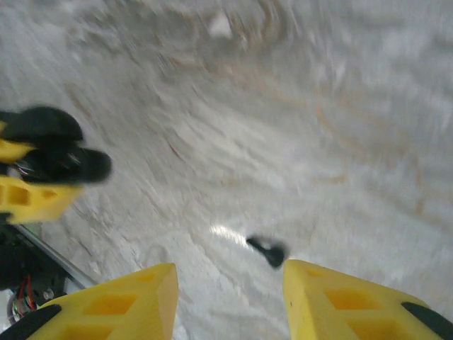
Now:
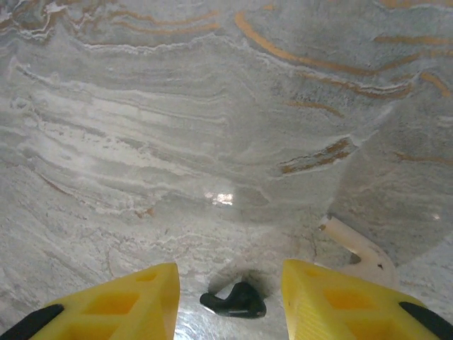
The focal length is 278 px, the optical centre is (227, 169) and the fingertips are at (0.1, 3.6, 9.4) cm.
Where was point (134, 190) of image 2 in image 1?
[226, 169]
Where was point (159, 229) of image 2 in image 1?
[231, 194]
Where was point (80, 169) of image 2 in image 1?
[197, 148]
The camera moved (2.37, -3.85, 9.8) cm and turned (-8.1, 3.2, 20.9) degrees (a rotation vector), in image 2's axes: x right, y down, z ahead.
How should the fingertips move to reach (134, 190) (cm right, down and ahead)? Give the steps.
Match in image 1: (226, 169)
Lens distortion: small
With the camera's turn undone = (226, 169) rotated by (8.1, -3.2, -20.9) degrees = (204, 133)
Shift in x = 204 - 134 = 70 px
Pixels from centre = 204 - 227 = -23 px
Depth = (focal length * move right - pixels from centre * move ahead) / shift = (278 * 2.37 - (-23) * 9.8) / 70 = (658.86 - (-225.4)) / 70 = 884.26 / 70 = 12.6 cm
Right of the camera = (x - centre x) * depth / focal length = (134 - 227) * 12.6 / 278 = -4.2 cm
Down from the camera = (y - centre y) * depth / focal length = (190 - 169) * 12.6 / 278 = 1.0 cm
From the fingertips = (right, down, depth) - fingertips = (-4.2, 1.0, 12.6) - (0.1, 3.6, 9.4) = (-4.3, -2.6, 3.2) cm
Would the fingertips close on that exact spot? no
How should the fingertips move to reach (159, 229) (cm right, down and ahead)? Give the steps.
Match in image 1: (231, 194)
Lens distortion: small
With the camera's turn undone = (231, 194) rotated by (8.1, -3.2, -20.9) degrees = (217, 155)
Shift in y = 155 - 229 = -74 px
Pixels from centre = 155 - 169 = -14 px
Depth = (focal length * move down - pixels from centre * move ahead) / shift = (278 * (-3.85) - (-14) * 9.8) / (-74) = (-1070.3 - (-137.2)) / (-74) = -933.1 / (-74) = 12.6 cm
Right of the camera = (x - centre x) * depth / focal length = (159 - 227) * 12.6 / 278 = -3.1 cm
Down from the camera = (y - centre y) * depth / focal length = (229 - 169) * 12.6 / 278 = 2.7 cm
From the fingertips = (right, down, depth) - fingertips = (-3.1, 2.7, 12.6) - (0.1, 3.6, 9.4) = (-3.2, -0.9, 3.2) cm
Would the fingertips close on that exact spot? no
